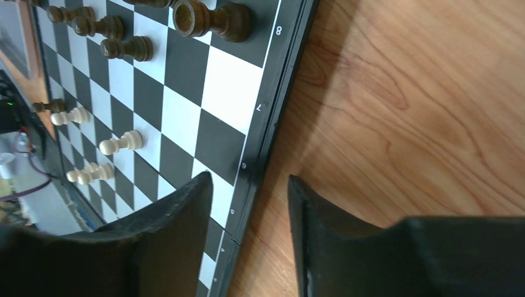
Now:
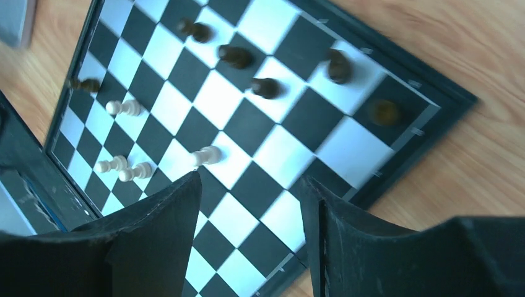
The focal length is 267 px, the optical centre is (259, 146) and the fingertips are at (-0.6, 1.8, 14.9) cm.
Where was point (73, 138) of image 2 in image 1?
[70, 156]
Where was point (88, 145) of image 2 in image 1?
[77, 159]
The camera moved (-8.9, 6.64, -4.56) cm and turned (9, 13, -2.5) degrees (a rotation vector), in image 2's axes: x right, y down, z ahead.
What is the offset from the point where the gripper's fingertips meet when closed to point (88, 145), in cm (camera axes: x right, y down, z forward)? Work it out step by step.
In image 1: (77, 159)
Lens distortion: small
Without the rotation = (77, 159) rotated by (-9, -13, 2.5) degrees = (-37, 198)
Disparity in x = -37 - 88 = -125 px
Pixels from centre = -37 - 259 = -296 px
Depth = (focal length × move right - pixels from centre × move ahead) / disparity = (267 × (-8.9) - (-296) × (-4.56)) / (-125) = (-2376.3 - 1349.76) / (-125) = -3726.06 / (-125) = 29.8 cm
Right of the camera ≈ -19.4 cm
Down from the camera ≈ -0.1 cm
From the fingertips = (right, down, depth) - fingertips = (-19.4, -0.1, 29.8) - (-0.6, 1.8, 14.9) = (-18.8, -1.9, 14.9) cm
Between the fingers? no
